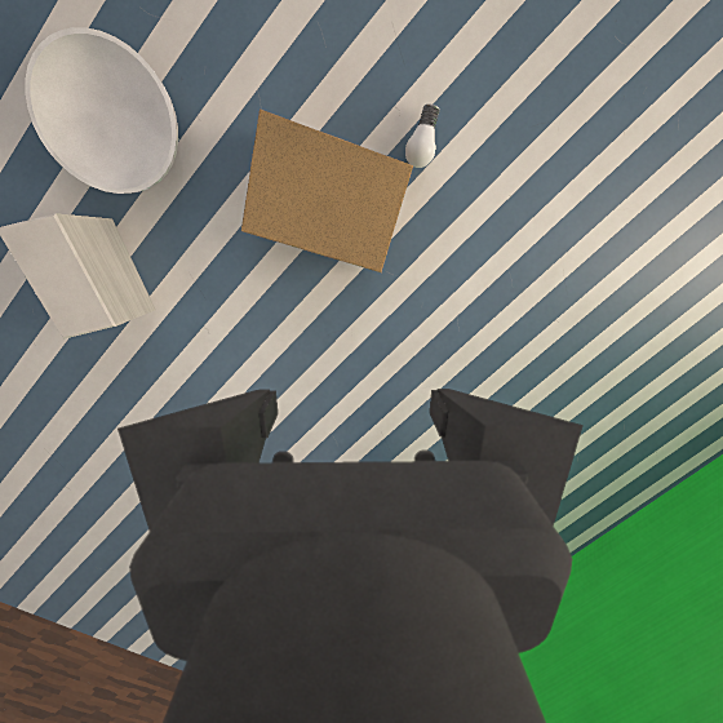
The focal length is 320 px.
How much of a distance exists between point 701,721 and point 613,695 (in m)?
0.073

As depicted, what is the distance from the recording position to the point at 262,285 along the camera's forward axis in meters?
0.297

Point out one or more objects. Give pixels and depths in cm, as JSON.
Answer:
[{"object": "box", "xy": [323, 193], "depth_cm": 22.1}, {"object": "bulb", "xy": [422, 138], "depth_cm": 24.7}, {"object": "block", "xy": [79, 271], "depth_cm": 22.4}, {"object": "bowl", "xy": [101, 110], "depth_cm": 23.8}]

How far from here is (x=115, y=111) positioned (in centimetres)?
23.9

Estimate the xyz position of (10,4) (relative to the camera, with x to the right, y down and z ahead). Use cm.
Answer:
(-23.9, -24.3, 21.6)

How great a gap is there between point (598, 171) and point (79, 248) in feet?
1.405

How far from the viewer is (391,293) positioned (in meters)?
0.311

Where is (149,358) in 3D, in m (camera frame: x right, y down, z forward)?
(-0.208, -0.003, 0.312)

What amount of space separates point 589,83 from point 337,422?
380 mm

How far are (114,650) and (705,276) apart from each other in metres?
2.440

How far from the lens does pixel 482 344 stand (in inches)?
13.33

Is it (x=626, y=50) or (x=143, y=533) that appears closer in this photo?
(x=626, y=50)

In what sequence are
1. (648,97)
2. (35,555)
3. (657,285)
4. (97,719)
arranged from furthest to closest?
(97,719) > (35,555) > (657,285) > (648,97)

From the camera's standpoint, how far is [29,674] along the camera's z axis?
60.14 inches

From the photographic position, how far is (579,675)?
0.391 m

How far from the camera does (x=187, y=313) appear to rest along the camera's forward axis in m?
0.300

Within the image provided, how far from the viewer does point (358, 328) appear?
0.320 metres

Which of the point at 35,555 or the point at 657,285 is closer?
the point at 657,285
